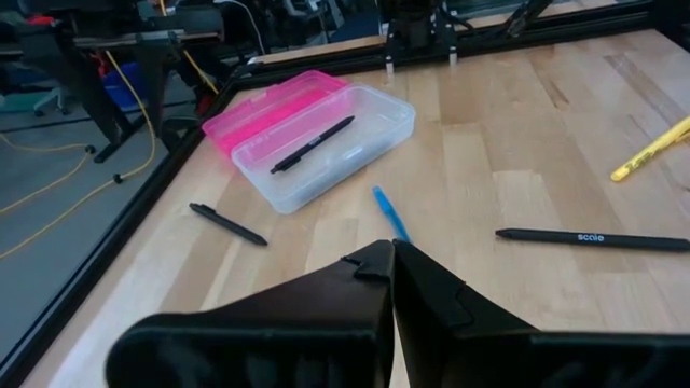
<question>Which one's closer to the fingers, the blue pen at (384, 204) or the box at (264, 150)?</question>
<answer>The blue pen.</answer>
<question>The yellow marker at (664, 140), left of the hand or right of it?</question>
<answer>Right.</answer>
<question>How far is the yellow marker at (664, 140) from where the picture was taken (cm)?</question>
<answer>34.5 cm.</answer>
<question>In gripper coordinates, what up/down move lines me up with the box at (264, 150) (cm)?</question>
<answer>Down: 4.6 cm.</answer>
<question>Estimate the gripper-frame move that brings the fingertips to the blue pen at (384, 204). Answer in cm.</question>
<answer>Right: 2.7 cm; down: 7.7 cm; forward: 24.7 cm.</answer>
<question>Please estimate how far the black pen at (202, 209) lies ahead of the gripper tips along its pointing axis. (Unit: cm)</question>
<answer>29.8 cm.</answer>
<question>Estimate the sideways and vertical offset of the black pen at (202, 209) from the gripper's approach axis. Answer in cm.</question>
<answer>Left: 19.0 cm; down: 10.4 cm.</answer>
